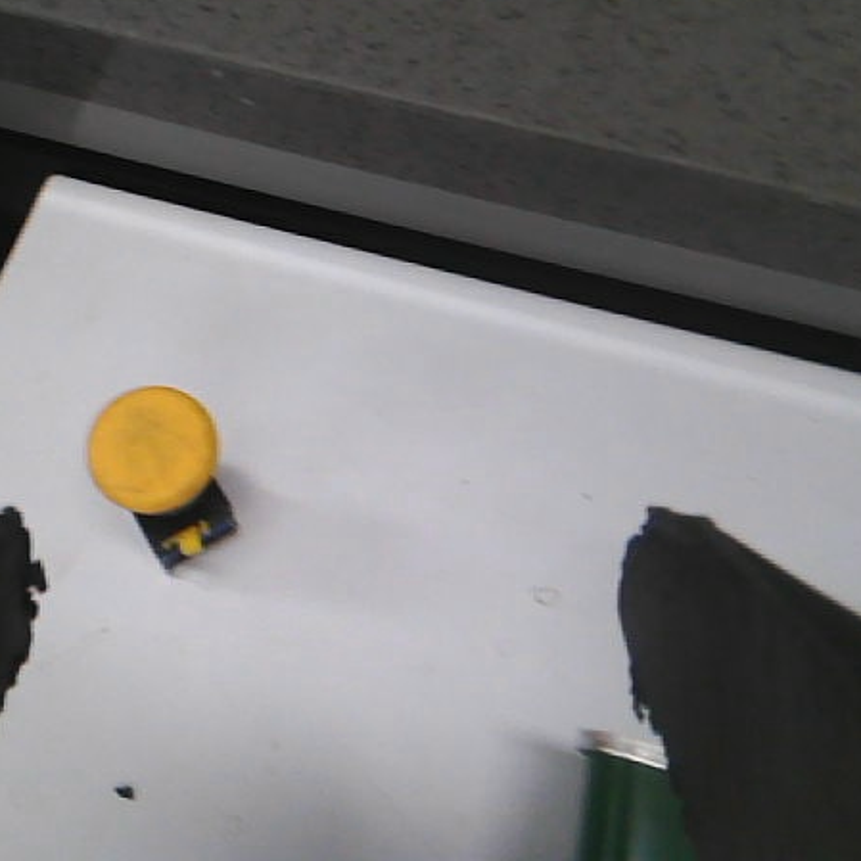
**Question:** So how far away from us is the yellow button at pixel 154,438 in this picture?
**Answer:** 27.1 cm

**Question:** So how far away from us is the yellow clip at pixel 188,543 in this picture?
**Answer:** 29.6 cm

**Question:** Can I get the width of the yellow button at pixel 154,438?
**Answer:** 3.7 cm

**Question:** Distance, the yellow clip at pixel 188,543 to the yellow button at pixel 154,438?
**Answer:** 4.4 cm

